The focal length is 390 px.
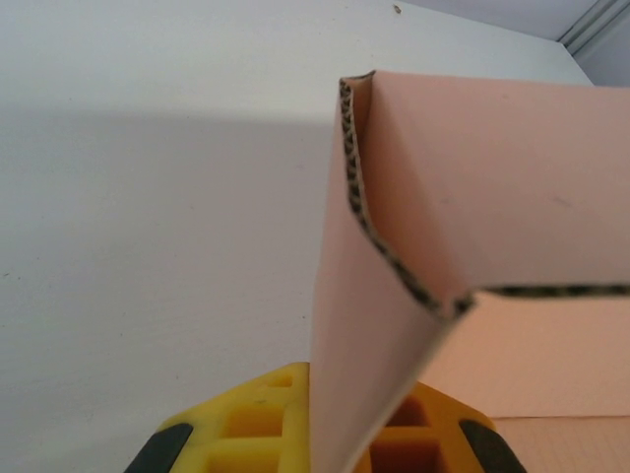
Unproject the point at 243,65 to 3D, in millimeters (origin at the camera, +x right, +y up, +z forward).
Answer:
(-49, 124, 279)

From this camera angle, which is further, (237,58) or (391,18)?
(391,18)

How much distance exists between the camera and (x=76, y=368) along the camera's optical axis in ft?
0.504

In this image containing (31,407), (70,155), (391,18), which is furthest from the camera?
(391,18)

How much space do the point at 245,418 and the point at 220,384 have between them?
0.363 feet

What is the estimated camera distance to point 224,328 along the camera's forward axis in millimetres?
185

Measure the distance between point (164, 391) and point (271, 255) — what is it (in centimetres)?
8.5

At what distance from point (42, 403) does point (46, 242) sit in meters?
0.068

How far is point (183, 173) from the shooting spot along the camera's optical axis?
0.216 metres

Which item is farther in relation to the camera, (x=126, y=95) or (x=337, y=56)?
(x=337, y=56)

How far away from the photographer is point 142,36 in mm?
251

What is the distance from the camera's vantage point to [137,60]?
0.240 m

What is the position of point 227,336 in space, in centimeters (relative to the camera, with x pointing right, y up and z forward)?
(-4.0, -4.7, 18.4)

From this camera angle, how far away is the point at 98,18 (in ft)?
0.796

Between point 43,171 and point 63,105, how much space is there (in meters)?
0.044

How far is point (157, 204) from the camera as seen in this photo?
20.1 centimetres

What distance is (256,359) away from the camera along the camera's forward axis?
184 millimetres

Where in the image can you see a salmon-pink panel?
[472, 197]
